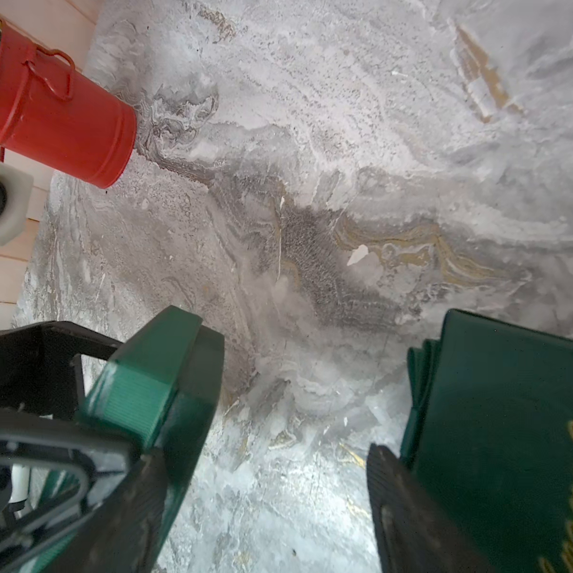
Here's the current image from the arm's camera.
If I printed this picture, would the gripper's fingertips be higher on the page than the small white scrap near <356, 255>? No.
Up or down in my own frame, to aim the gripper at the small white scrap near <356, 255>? Up.
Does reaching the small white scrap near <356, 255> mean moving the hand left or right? Right.
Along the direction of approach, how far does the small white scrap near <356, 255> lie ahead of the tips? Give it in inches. ~3.8 in.
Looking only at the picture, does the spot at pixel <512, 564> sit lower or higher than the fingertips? Lower.
